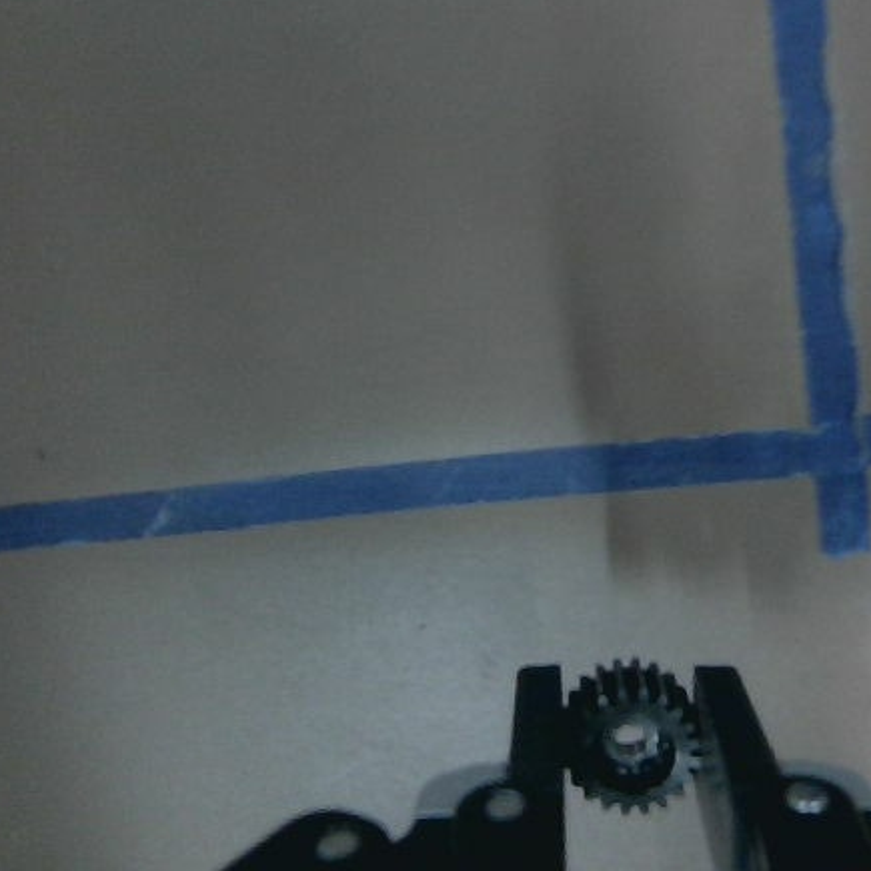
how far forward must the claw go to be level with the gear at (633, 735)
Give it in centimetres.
Approximately 0.8 centimetres.
